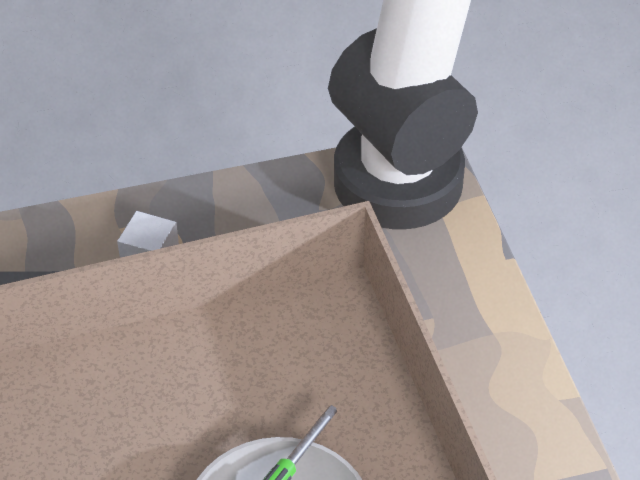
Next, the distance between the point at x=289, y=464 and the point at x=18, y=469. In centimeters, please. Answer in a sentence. That's roughly 20.5 cm.
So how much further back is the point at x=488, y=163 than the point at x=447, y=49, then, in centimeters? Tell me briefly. 121.6 cm, approximately.
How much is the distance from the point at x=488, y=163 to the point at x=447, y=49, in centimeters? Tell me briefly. Looks like 122.8 cm.
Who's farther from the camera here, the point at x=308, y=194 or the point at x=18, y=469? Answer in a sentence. That would be the point at x=308, y=194.
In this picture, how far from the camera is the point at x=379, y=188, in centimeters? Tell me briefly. Close to 121.0 cm.
